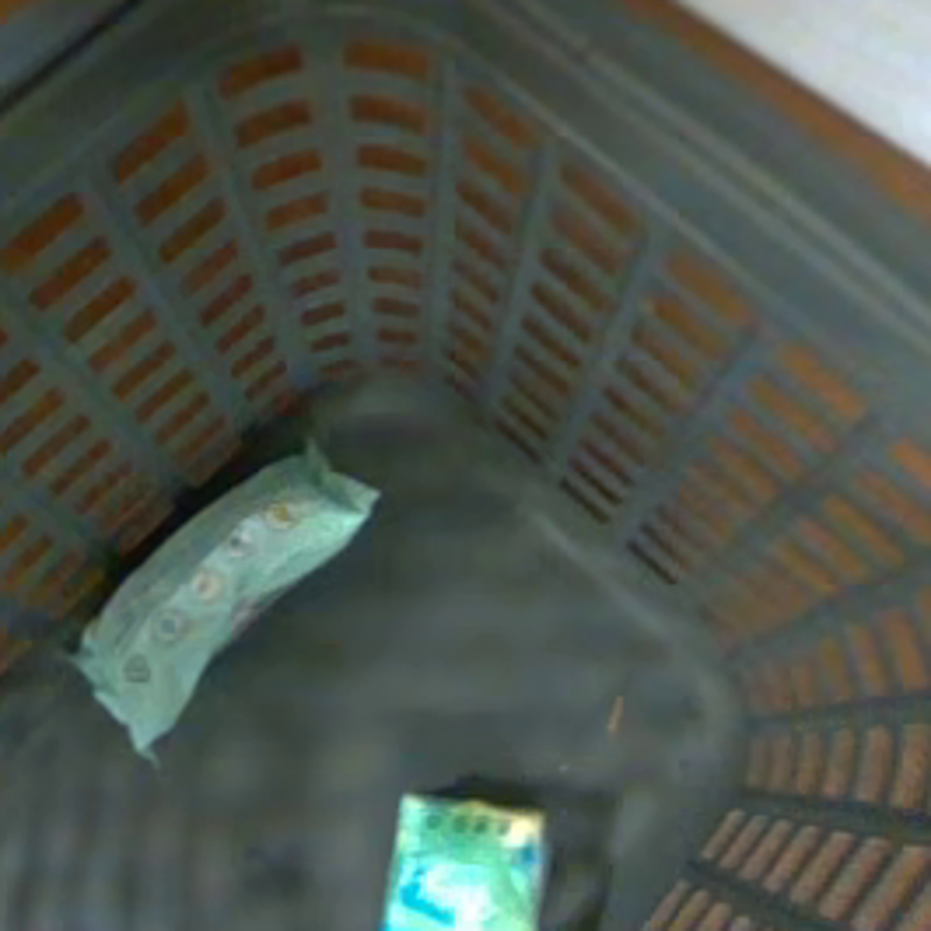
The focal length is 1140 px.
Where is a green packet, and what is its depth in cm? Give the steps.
Pixel: (467, 845)
Edges: (394, 870), (540, 887)
Size in the image = sqrt((540 - 394)**2 + (887 - 870)**2) = 147 px
Physical size ~ 5.0 cm
Distance from the camera = focal length * physical size / size in the image = 1140 * 5.0 / 147 = 38.8 cm
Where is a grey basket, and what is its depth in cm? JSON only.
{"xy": [327, 159], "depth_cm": 33.8}
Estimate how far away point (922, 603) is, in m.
0.291
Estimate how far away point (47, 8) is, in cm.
26.1
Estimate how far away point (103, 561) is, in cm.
42.6
